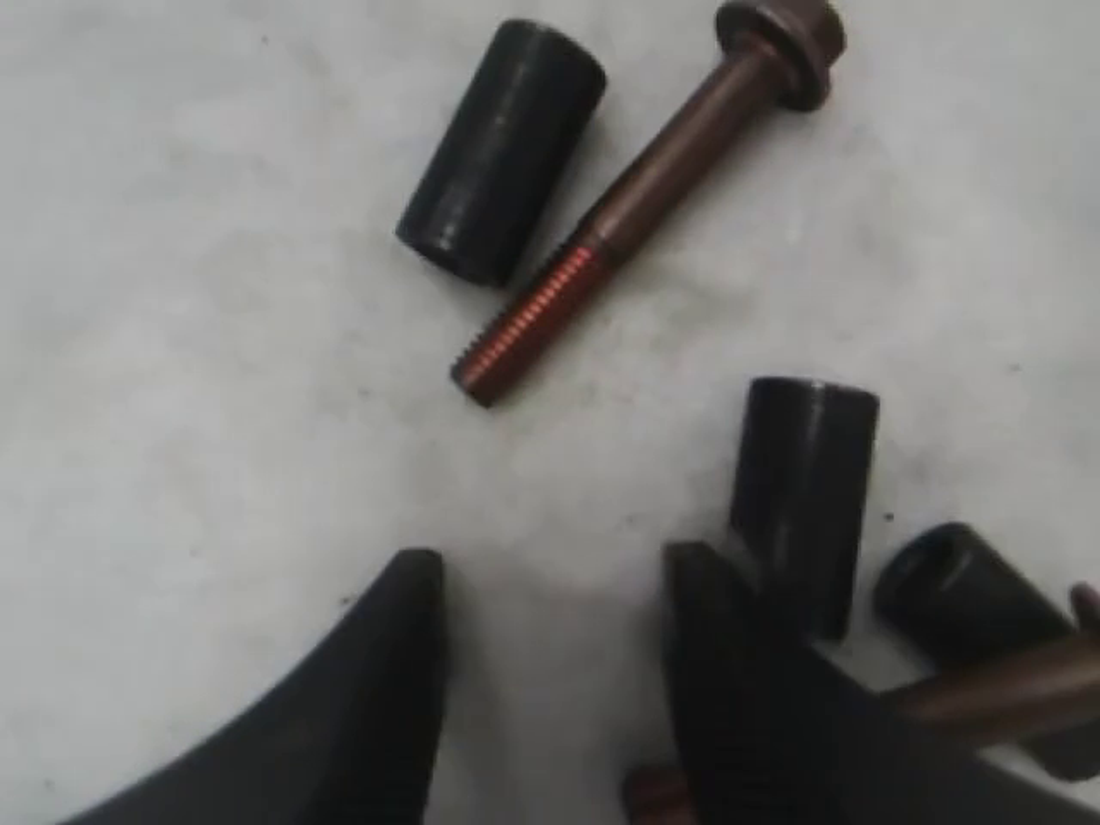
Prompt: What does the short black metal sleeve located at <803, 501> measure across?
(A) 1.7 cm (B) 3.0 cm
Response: A

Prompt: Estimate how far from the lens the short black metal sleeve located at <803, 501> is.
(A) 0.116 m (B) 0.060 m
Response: A

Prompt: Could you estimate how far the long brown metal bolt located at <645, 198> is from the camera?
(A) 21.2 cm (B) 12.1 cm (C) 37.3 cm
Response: B

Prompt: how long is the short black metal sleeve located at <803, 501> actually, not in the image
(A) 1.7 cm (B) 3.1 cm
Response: B

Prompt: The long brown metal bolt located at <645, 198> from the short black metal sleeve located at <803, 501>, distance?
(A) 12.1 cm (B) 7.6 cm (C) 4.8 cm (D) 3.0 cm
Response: C

